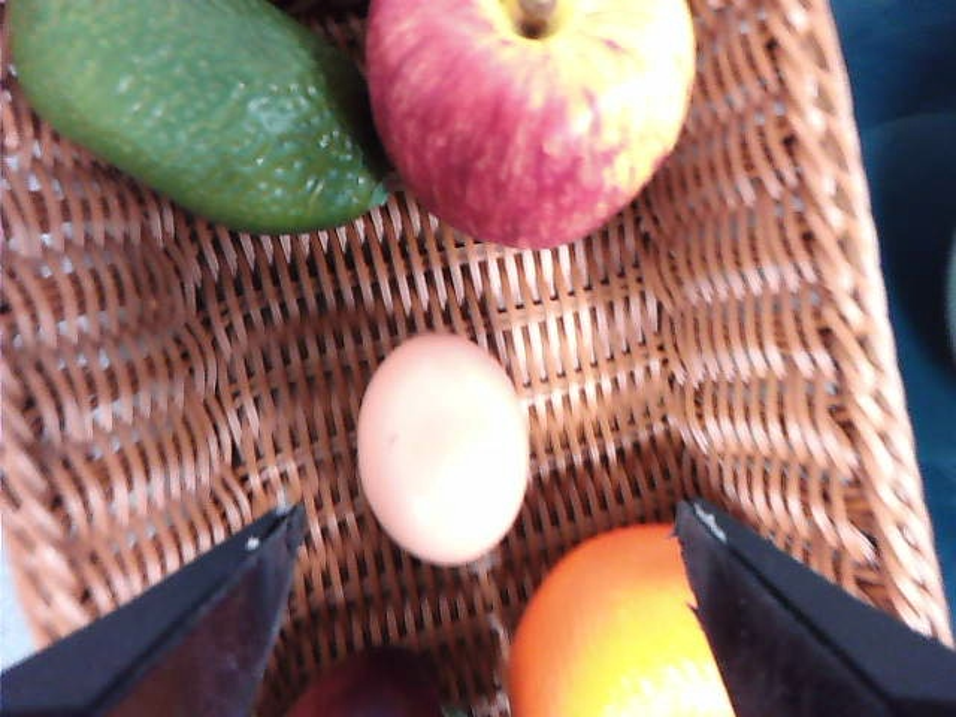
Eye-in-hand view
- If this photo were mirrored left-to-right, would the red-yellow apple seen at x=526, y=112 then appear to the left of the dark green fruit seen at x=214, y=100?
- Yes.
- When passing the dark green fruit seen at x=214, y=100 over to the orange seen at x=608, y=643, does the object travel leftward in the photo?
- No.
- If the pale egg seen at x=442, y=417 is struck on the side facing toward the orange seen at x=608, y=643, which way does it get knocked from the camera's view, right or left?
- Left.
